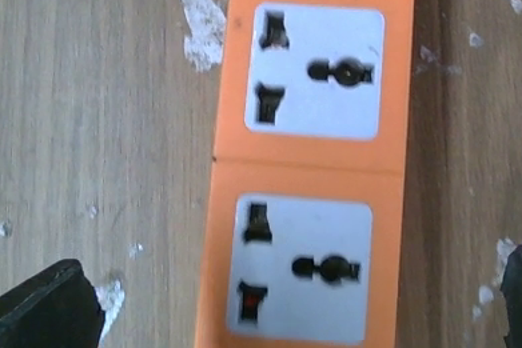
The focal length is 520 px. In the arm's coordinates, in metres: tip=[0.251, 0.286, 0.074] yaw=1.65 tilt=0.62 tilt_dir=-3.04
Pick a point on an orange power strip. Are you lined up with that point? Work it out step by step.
Orange power strip: at (301, 259)
Spot straight below the gripper: (303, 263)
Gap right in the image ~ -0.001 m
Gap up in the image ~ 0.001 m
Image right, in the arm's axes = (cos(yaw), sin(yaw)) = (cos(1.65), sin(1.65)) = (-0.079, 0.997)
Image up, in the arm's axes = (-sin(yaw), cos(yaw)) = (-0.997, -0.079)
Move = gap right * image right + gap up * image up = -0.001 * (-0.079, 0.997) + 0.001 * (-0.997, -0.079) = (-0.001, -0.001) m
New position = tip + move = (0.251, 0.286) + (-0.001, -0.001) = (0.250, 0.285) m
Distance to move = sqrt((-0.001)**2 + (-0.001)**2) = 0.001 m
Lined up (within 0.02 m)? 0.001 < 0.02, so yes
